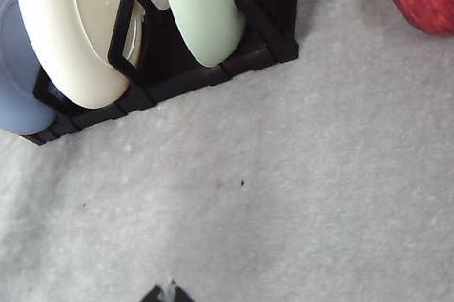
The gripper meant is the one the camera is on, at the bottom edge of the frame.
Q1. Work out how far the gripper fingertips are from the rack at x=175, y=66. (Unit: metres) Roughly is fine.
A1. 0.37 metres

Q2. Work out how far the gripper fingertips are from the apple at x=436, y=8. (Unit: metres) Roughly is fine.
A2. 0.25 metres

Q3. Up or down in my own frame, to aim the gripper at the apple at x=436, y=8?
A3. up

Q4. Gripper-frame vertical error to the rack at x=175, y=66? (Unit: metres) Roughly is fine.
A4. up 0.05 metres

